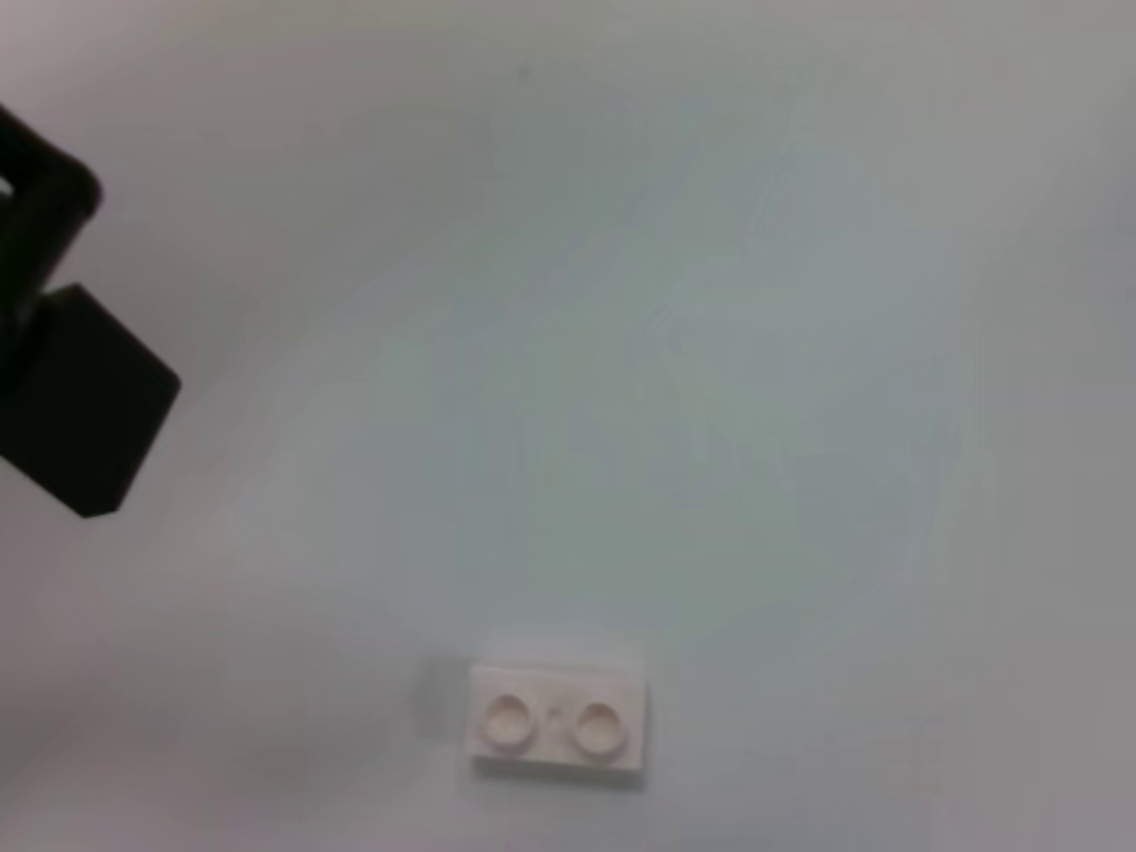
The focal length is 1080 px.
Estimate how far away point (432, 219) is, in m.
0.21
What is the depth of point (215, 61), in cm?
21.4
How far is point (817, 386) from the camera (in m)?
0.20
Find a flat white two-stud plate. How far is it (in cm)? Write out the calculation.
Pixel: (560, 719)
Endpoints: (466, 718), (647, 731)
Apparent size = √((647 - 466)² + (731 - 718)²) = 181 px
True size ≈ 3.2 cm
Depth = focal length · true size / apparent size = 1080 · 3.2 / 181 = 19.1 cm
